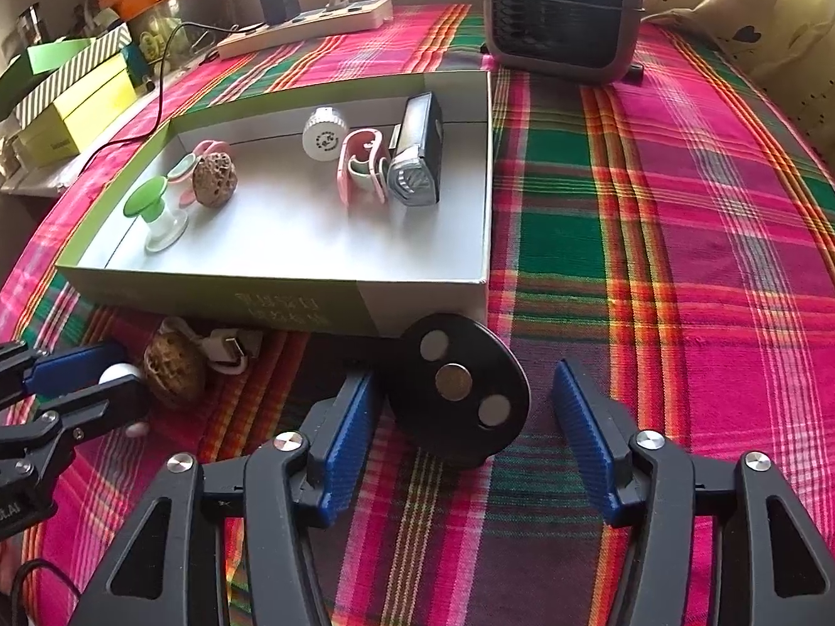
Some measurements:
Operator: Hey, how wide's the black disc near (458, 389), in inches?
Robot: About 1.7 inches
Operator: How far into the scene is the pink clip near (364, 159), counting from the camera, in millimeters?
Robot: About 189 millimeters
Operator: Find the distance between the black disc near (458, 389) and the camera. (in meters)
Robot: About 0.104 meters
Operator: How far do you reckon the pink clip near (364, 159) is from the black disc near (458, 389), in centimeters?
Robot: About 13.3 centimeters
